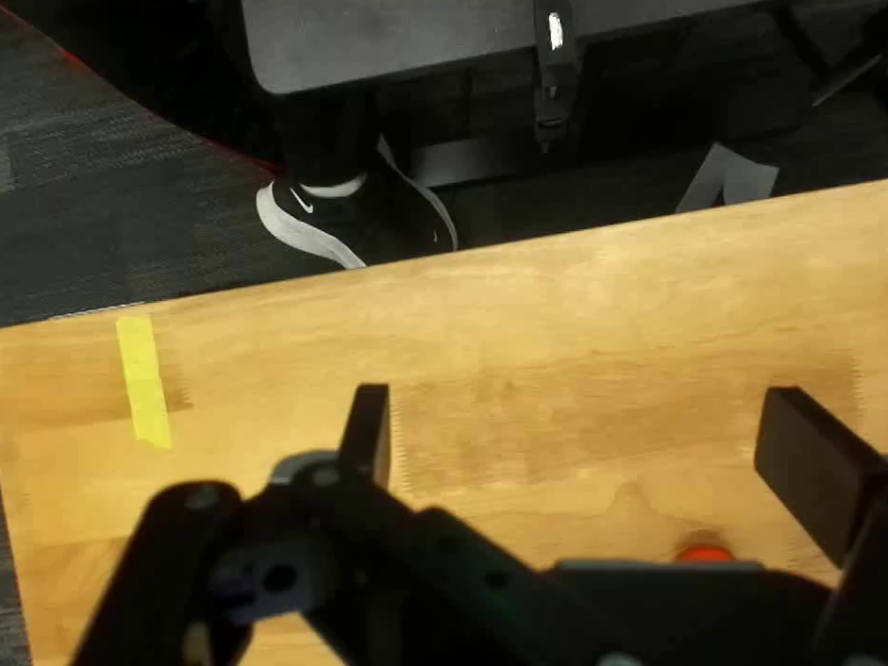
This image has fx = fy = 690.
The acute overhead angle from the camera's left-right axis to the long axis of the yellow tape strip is 80 degrees.
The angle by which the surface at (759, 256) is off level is 0 degrees.
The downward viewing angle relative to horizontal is 82 degrees.
